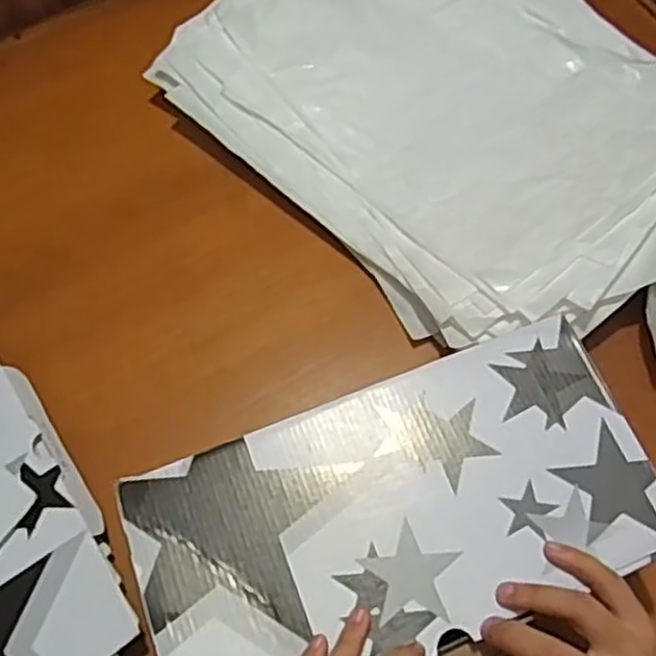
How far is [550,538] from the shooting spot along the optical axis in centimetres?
39.9

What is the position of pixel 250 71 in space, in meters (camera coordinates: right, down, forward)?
(-0.062, -0.208, 0.617)

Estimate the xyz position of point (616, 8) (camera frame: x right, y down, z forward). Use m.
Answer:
(0.260, -0.287, 0.664)

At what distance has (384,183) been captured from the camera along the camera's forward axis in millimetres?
585

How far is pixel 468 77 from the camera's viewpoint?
0.614 metres

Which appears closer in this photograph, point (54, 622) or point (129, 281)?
point (54, 622)

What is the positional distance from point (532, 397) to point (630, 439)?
58mm

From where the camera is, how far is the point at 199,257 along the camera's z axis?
1.936ft

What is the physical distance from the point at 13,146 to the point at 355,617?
0.485m

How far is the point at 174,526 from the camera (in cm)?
41.1

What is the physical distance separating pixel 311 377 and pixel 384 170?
0.174 m

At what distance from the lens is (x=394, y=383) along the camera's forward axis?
0.437 meters

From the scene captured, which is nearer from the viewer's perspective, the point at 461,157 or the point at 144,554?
the point at 144,554

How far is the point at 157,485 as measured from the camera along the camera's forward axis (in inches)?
16.55

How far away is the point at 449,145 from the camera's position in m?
0.590

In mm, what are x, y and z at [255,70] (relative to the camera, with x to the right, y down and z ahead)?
(-58, -209, 618)

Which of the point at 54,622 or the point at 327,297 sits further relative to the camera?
the point at 327,297

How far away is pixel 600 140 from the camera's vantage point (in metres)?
0.576

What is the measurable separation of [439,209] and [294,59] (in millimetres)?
180

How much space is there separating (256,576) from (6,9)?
0.567 m

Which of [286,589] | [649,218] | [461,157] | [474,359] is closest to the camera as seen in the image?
[286,589]

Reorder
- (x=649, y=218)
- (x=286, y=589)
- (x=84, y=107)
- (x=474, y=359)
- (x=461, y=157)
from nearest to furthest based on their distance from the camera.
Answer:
1. (x=286, y=589)
2. (x=474, y=359)
3. (x=649, y=218)
4. (x=461, y=157)
5. (x=84, y=107)

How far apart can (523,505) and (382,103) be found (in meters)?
0.349
